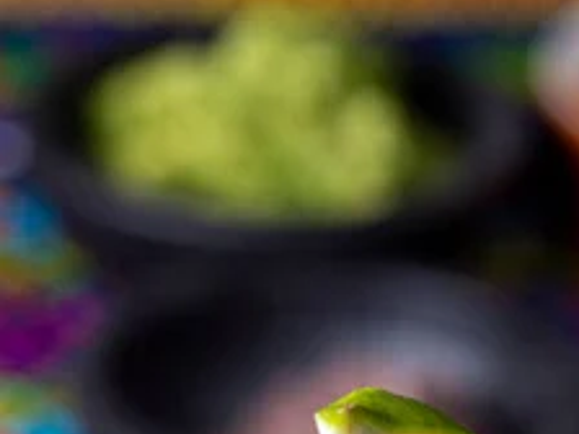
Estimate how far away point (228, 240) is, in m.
1.173
